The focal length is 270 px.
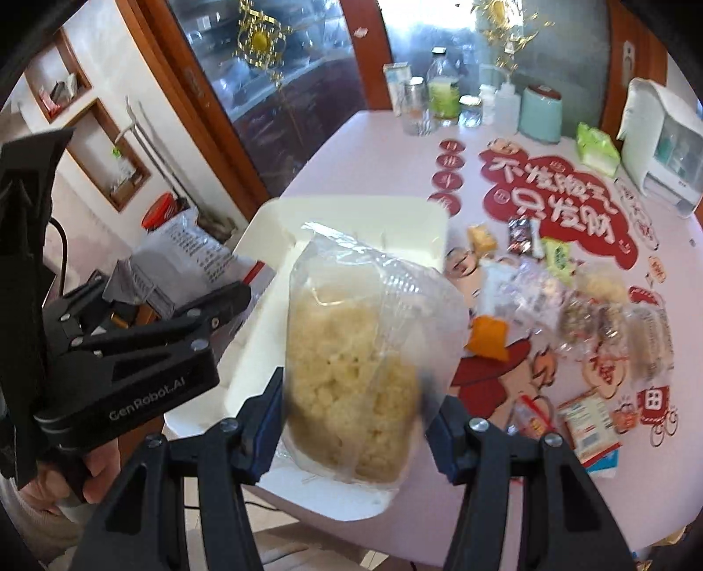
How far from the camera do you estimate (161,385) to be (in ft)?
0.253

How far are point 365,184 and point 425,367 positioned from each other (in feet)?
1.422

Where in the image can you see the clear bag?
(356, 365)

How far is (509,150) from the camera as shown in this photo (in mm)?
430

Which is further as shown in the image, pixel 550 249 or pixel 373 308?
pixel 550 249

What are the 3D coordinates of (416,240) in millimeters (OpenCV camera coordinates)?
(81, -78, 326)

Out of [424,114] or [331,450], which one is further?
[424,114]

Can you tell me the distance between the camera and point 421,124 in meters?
0.495

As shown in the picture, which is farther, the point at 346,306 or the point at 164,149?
the point at 164,149

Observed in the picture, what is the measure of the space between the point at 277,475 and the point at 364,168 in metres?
0.509

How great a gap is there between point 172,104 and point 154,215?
0.501 m

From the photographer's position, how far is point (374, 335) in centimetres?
8.3

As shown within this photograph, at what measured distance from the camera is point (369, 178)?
1.486 ft

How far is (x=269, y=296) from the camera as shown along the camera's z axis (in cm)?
36.6

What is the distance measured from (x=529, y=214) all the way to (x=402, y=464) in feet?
1.361

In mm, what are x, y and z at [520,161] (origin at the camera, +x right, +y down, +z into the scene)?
(334, -281, 406)

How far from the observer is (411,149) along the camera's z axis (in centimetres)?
47.9

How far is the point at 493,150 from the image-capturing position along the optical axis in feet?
1.433
